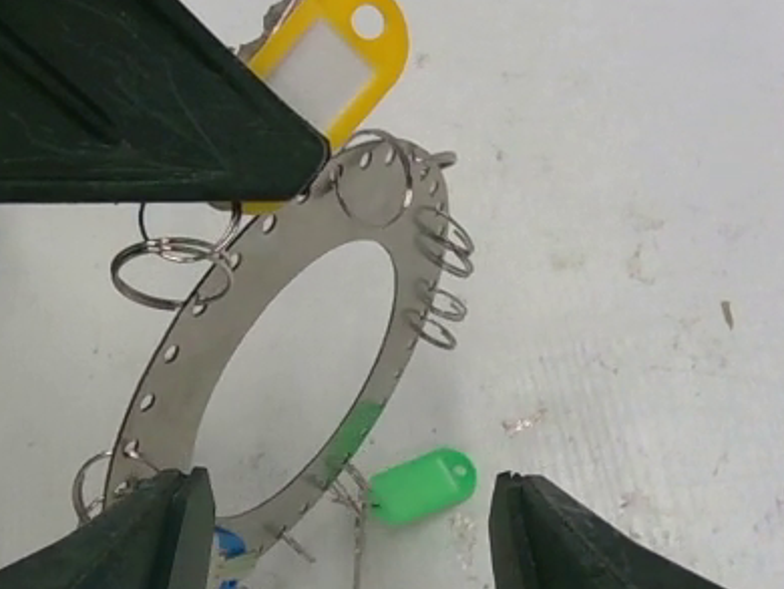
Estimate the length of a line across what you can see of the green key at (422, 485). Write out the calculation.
Real size ≈ 4.3 cm
Edge pixels: (370, 507), (472, 466)
Size in the image = √((472 - 370)² + (507 - 466)²) = 110 px
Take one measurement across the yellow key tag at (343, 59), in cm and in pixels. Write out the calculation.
Real size ≈ 2.1 cm
Edge pixels: (291, 14), (385, 94)
Size in the image = √((385 - 291)² + (94 - 14)²) = 123 px
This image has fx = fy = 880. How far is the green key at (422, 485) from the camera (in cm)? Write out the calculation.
Depth = focal length × real size / size in the image = 880 × 4.3 / 110 = 34.4 cm
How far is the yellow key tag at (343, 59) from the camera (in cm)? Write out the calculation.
Depth = focal length × real size / size in the image = 880 × 2.1 / 123 = 15.0 cm
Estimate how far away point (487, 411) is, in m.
0.355
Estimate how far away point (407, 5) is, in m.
0.444
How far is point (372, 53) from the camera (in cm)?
15.7
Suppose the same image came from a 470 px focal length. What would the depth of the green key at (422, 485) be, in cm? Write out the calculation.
Depth = focal length × real size / size in the image = 470 × 4.3 / 110 = 18.4 cm
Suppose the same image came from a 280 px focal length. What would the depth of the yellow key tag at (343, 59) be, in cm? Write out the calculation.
Depth = focal length × real size / size in the image = 280 × 2.1 / 123 = 4.8 cm
